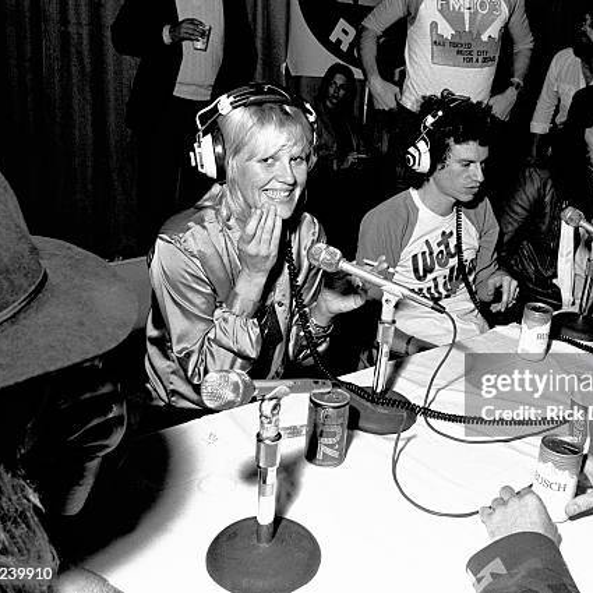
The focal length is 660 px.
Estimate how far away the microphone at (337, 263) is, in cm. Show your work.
Edge pixels: (309, 251), (444, 309)
True span parallel to the image plane ≈ 36.9 cm
Apparent span = √((444 − 309)² + (309 − 251)²) = 147 px
Distance = focal length × true span ÷ apparent span = 660 × 36.9 ÷ 147 = 165.7 cm
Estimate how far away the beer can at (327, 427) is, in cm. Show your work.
Edge pixels: (328, 389), (327, 467)
True span parallel to the image plane ≈ 17.1 cm
Apparent span = √((328 − 327)² + (467 − 389)²) = 78 px
Distance = focal length × true span ÷ apparent span = 660 × 17.1 ÷ 78 = 144.7 cm
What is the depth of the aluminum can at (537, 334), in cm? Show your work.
Edge pixels: (539, 302), (531, 358)
True span parallel to the image plane ≈ 18.3 cm
Apparent span = √((539 − 531)² + (358 − 302)²) = 57 px
Distance = focal length × true span ÷ apparent span = 660 × 18.3 ÷ 57 = 211.9 cm
